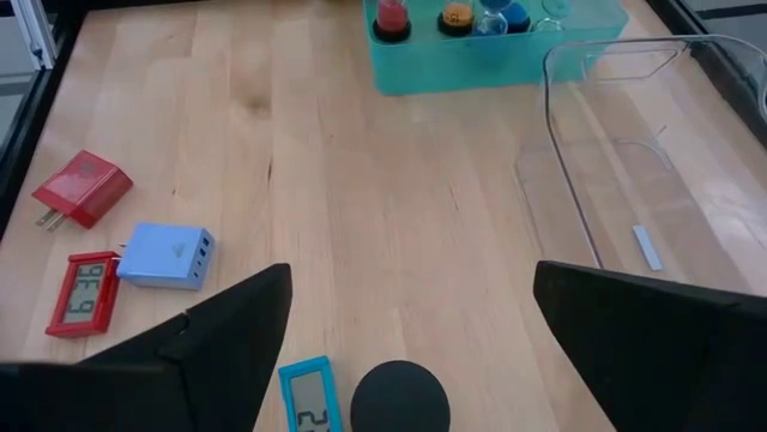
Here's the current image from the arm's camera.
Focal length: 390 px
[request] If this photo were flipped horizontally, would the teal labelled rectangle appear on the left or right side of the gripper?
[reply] Right.
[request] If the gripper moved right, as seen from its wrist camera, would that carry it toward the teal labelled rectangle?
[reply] No.
